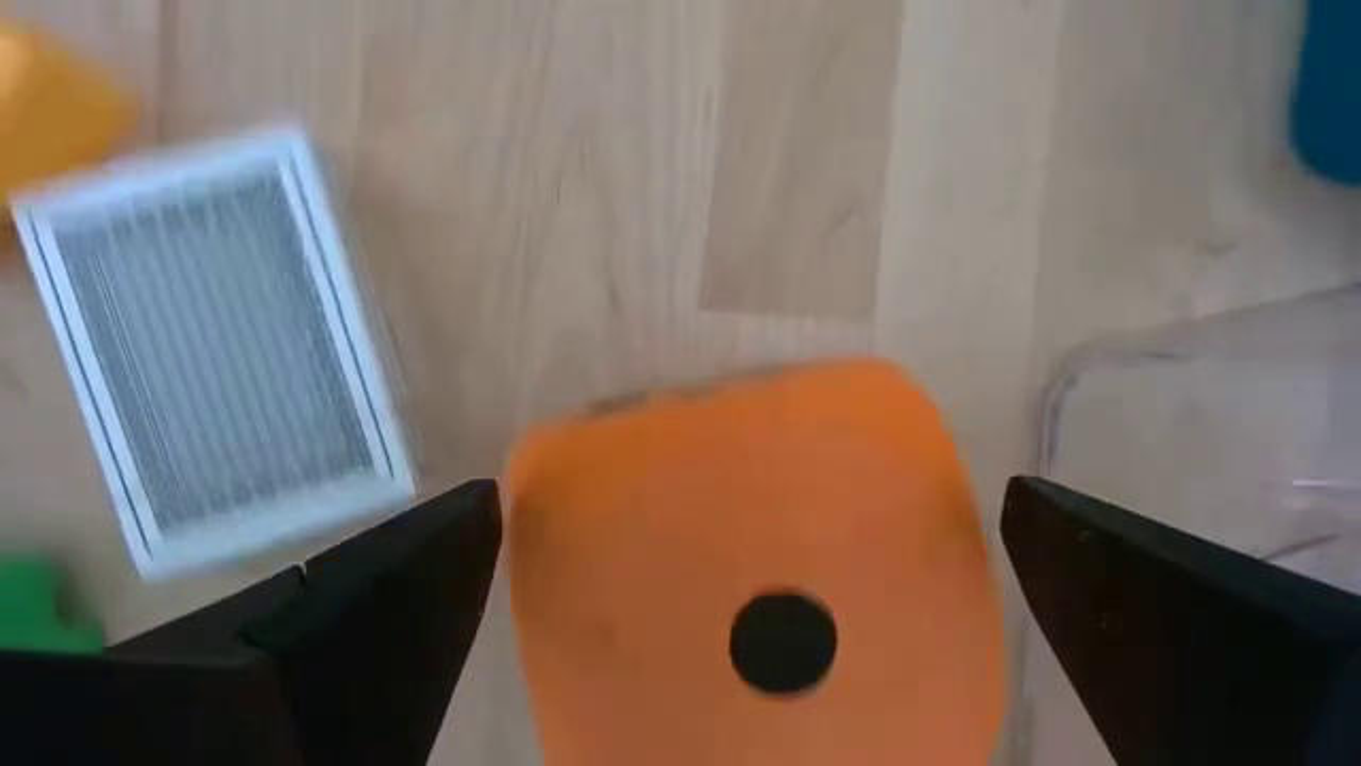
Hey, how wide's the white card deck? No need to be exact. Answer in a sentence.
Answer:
The white card deck measures 7 cm across.
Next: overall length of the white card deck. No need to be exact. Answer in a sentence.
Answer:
Measured end to end, the white card deck is approximately 9 cm.
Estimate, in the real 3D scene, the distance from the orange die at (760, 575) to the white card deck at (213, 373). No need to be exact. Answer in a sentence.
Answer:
The actual distance between the orange die and the white card deck is close to 13 cm.
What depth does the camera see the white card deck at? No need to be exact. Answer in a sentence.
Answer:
Looking through the camera, the white card deck is about 15 cm away.
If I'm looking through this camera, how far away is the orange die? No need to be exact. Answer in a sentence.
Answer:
The camera depth at the orange die is 11 cm.
